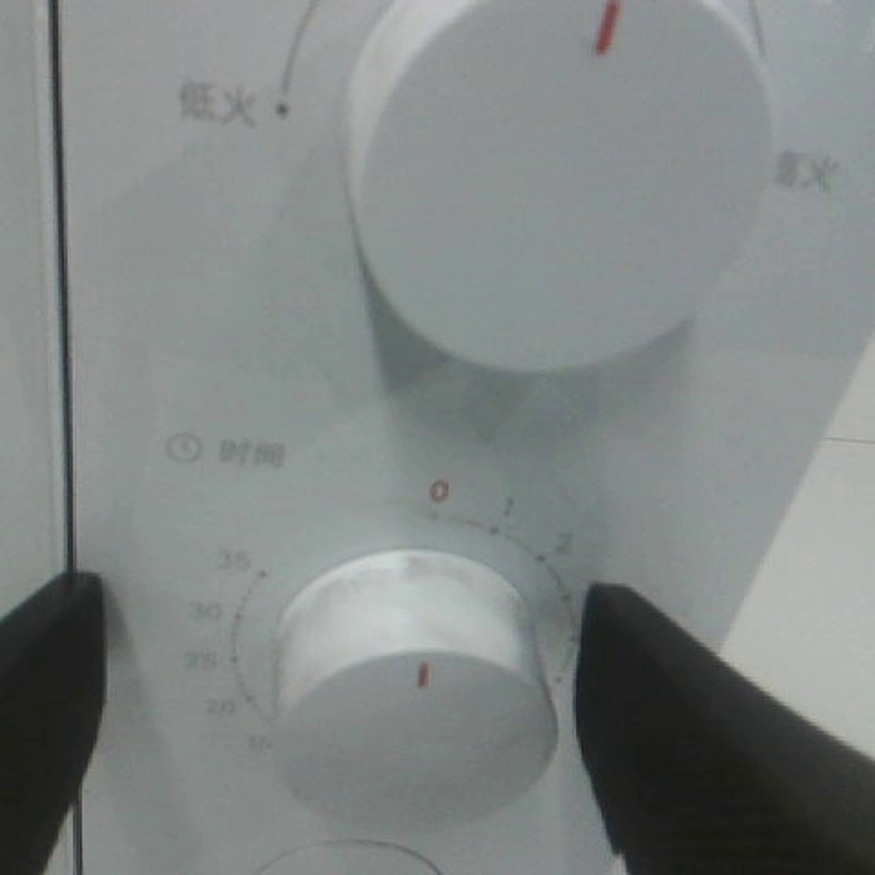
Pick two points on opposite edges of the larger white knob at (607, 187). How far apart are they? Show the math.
Actual size ≈ 3.6 cm
Opposite edges: (349, 187), (764, 187)
Size in the image = 764 - 349 = 415 px
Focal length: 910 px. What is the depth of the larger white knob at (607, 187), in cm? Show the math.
Distance from the camera = focal length · actual size / size in the image = 910 · 3.6 / 415 = 7.9 cm
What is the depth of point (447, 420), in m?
0.109
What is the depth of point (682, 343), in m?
0.106
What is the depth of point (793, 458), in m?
0.116
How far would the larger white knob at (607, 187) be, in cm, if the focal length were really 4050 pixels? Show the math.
Distance from the camera = focal length · actual size / size in the image = 4050 · 3.6 / 415 = 35.1 cm
